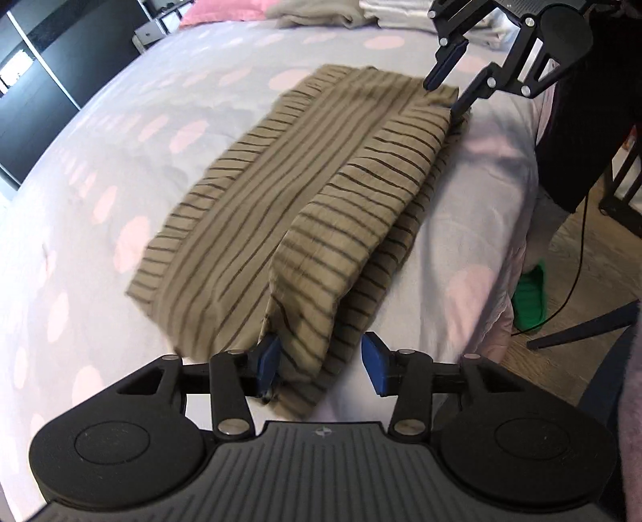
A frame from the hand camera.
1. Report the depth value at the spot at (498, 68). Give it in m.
0.154
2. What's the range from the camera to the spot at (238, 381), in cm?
7.8
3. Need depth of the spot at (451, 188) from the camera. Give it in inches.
8.9
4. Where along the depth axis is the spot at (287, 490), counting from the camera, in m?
0.043
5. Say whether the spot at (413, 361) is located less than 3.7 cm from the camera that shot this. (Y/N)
N
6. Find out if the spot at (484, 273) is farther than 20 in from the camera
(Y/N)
N
